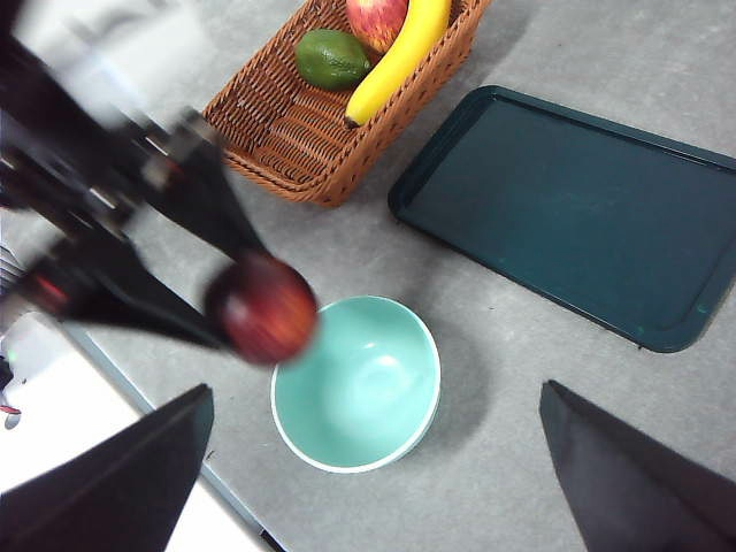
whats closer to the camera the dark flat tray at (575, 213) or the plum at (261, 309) plum
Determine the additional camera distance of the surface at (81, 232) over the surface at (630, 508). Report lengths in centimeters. 12.4
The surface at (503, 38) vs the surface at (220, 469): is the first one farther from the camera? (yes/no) Yes
